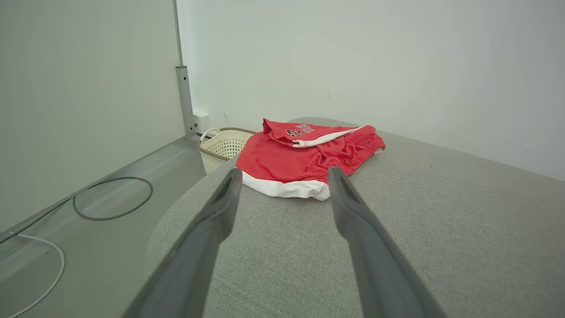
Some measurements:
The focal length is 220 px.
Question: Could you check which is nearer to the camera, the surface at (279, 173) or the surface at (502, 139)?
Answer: the surface at (279, 173)

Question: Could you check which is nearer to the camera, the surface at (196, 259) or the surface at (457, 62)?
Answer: the surface at (196, 259)

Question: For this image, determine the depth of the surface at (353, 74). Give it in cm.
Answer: ~65.7 cm

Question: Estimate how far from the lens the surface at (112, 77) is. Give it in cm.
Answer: ~63.2 cm

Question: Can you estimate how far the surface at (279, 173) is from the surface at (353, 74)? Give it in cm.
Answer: ~49.6 cm

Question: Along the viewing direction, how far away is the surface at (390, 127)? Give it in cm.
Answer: ~66.1 cm

